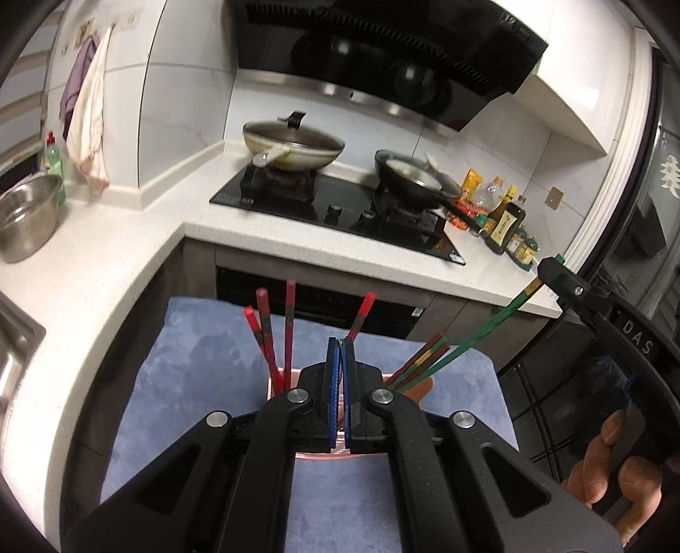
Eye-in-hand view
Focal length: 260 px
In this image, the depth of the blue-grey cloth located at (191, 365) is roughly 338 millimeters.
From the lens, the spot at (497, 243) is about 925 millimeters away.
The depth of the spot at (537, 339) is 895 millimeters.
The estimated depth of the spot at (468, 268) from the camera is 747 millimeters.
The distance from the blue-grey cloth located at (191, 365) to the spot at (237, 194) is 485 millimeters.
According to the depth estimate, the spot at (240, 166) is 841 millimeters from the camera.
